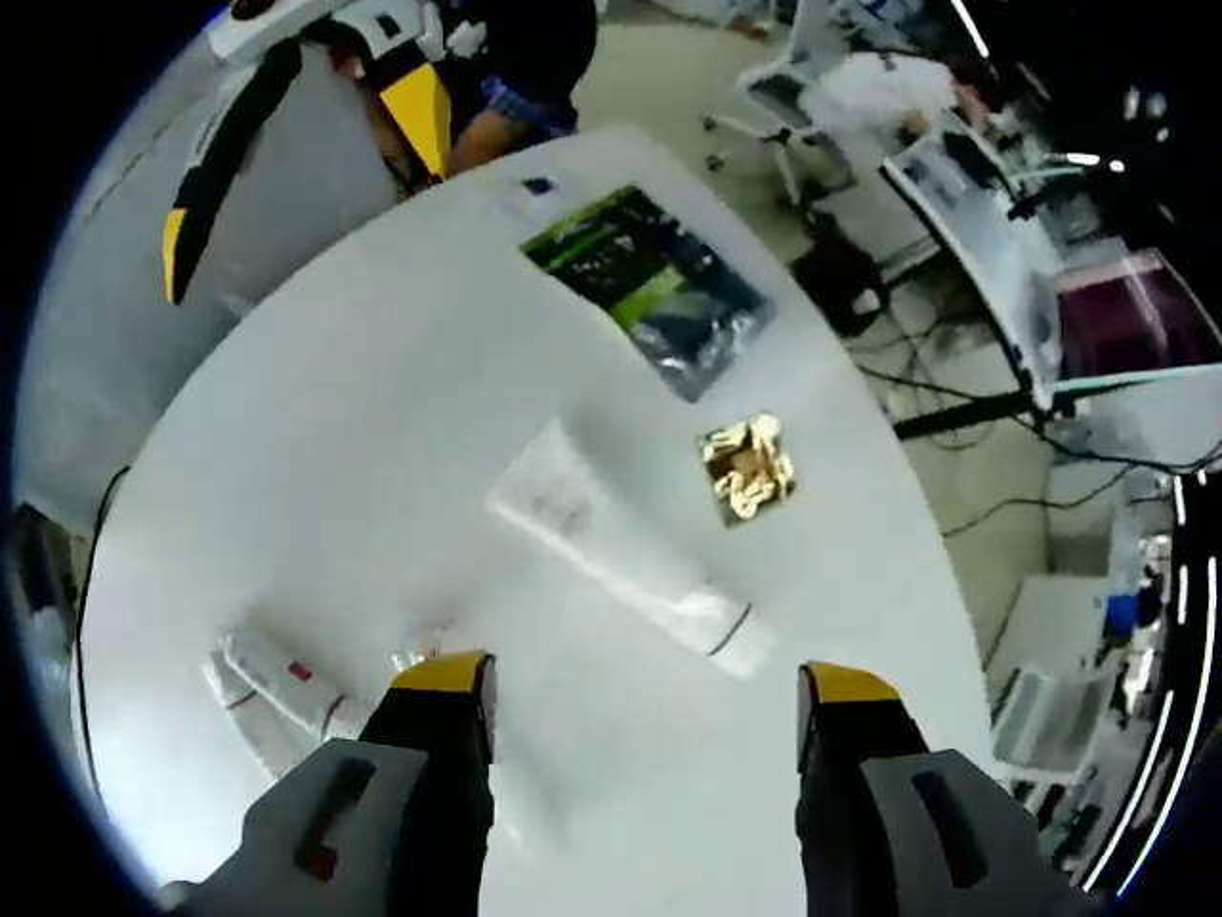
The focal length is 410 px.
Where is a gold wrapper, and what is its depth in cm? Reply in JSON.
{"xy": [749, 469], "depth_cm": 25.9}
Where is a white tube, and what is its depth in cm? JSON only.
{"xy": [548, 491], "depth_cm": 22.2}
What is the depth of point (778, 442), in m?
0.27
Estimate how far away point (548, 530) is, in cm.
22.0
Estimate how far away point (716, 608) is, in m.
0.24
